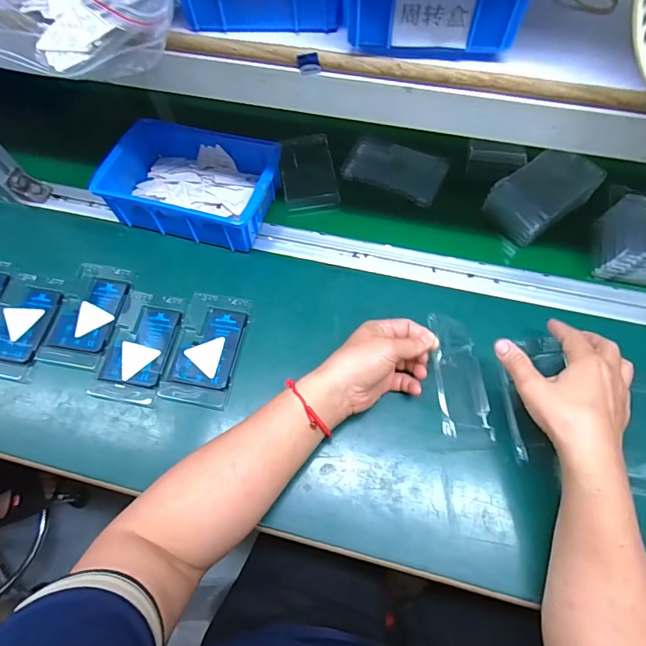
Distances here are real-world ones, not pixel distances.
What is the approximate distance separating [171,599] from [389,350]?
0.264 meters

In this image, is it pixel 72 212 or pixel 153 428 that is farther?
pixel 72 212

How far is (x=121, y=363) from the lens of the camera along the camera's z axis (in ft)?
1.518

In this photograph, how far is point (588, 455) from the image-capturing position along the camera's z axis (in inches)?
12.73

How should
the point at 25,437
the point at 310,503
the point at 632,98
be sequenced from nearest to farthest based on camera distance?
the point at 632,98
the point at 310,503
the point at 25,437

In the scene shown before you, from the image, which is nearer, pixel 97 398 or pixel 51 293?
pixel 97 398

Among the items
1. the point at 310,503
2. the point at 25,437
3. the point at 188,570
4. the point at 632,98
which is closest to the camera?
the point at 632,98

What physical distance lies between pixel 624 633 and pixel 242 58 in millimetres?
519

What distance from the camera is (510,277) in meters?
0.504

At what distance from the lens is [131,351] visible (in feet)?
1.535

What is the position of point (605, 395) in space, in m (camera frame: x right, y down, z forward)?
(0.231, 0.059, 0.345)

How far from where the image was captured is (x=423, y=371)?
1.362 ft

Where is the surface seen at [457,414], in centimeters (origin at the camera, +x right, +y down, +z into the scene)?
(13.8, 9.3, 43.1)

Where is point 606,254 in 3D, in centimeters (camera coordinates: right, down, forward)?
(31.3, -7.5, 46.5)

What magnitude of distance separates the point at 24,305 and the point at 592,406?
592 mm

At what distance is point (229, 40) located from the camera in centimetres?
33.3

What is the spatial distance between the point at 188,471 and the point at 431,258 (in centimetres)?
35.8

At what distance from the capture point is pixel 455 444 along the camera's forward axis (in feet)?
1.377

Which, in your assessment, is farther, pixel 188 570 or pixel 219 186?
pixel 219 186

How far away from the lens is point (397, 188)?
543mm

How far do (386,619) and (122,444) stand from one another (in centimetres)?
40.4

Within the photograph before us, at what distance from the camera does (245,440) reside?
36.7 cm
